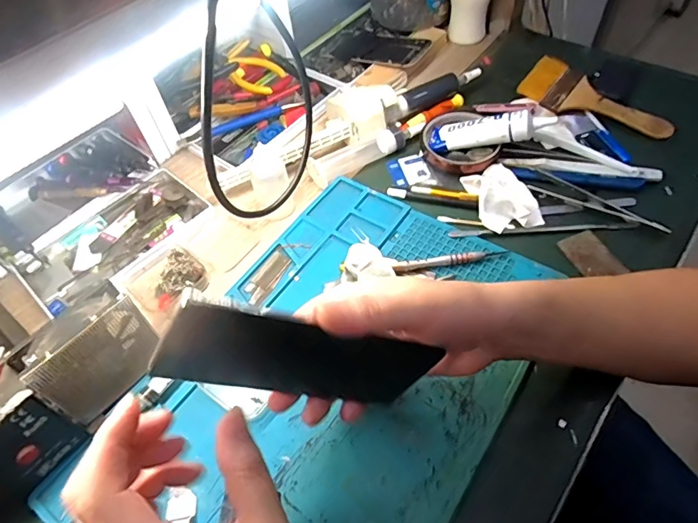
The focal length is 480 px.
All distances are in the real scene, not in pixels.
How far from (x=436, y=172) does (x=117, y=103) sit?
329 mm

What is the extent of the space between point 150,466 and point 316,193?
322 millimetres

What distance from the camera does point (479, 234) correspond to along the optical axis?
1.463 ft

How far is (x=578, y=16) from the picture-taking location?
1.196 m

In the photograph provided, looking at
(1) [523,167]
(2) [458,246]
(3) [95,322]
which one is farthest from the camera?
(1) [523,167]

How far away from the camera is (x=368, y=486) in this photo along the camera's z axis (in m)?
0.327

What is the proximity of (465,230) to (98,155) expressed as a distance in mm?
415

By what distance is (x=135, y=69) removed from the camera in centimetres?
46.7

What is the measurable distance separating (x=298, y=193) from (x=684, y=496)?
1.714 feet

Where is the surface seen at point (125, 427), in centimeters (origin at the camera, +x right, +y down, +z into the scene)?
(-9.8, 7.3, 21.0)

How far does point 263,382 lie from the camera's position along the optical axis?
303mm

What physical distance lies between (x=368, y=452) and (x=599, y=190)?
32.8 centimetres

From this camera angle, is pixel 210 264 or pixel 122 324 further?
pixel 210 264

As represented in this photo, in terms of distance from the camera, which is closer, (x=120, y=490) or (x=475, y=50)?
(x=120, y=490)

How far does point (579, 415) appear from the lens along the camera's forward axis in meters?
0.343

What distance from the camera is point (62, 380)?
320mm

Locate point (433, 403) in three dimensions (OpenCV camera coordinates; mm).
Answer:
(63, 106, 356)

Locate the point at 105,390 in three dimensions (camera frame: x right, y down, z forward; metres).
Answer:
(-0.182, 0.097, 0.358)

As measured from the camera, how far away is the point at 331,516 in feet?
1.040

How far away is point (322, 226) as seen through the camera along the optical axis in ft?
1.523

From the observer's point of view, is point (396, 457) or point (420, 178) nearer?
point (396, 457)

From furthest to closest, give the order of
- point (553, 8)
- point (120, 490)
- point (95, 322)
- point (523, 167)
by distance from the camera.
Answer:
point (553, 8) → point (523, 167) → point (95, 322) → point (120, 490)

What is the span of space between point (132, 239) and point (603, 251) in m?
0.447
